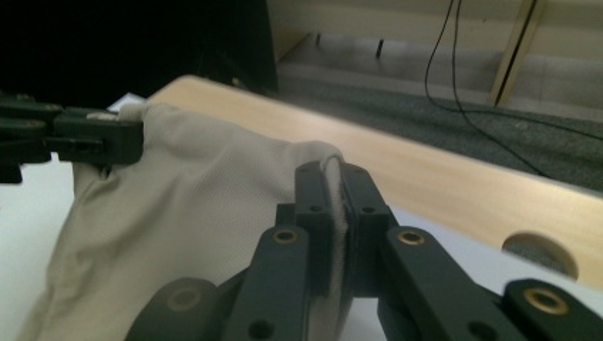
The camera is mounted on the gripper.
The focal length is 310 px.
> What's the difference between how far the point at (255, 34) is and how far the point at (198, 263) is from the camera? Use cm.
Around 104.3 cm deeper.
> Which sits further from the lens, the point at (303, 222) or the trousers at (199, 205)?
Probably the trousers at (199, 205).
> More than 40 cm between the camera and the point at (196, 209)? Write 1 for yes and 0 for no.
0
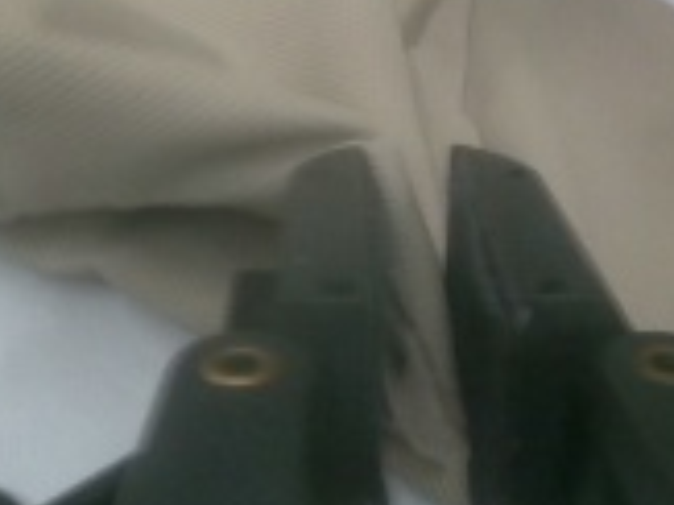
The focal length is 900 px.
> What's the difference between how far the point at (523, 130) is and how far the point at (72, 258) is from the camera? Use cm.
Around 3.3 cm deeper.
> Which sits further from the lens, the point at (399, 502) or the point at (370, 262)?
Probably the point at (399, 502).
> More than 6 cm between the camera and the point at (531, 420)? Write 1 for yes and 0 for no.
1
